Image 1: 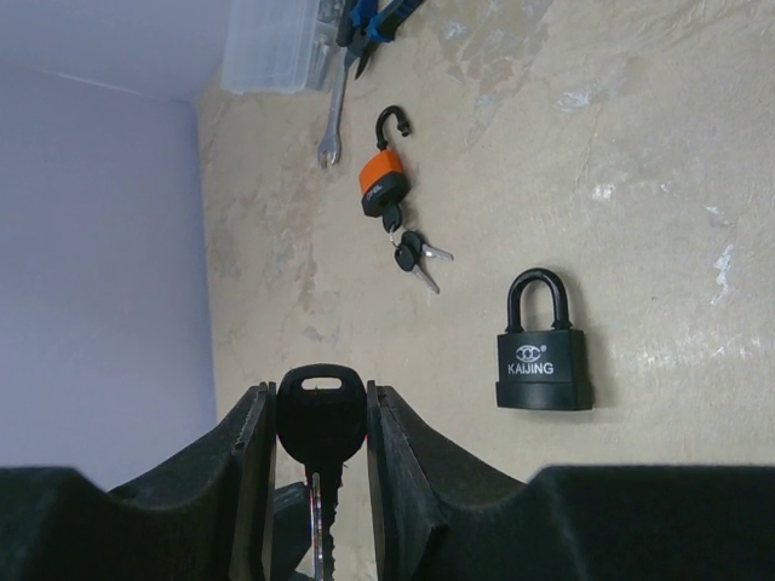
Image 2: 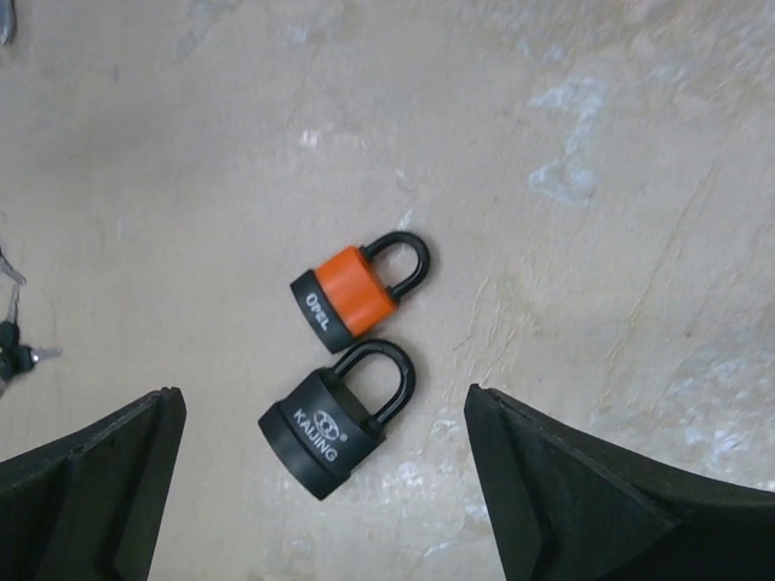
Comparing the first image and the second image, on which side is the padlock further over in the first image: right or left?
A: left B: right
B
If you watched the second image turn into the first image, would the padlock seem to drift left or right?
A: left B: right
B
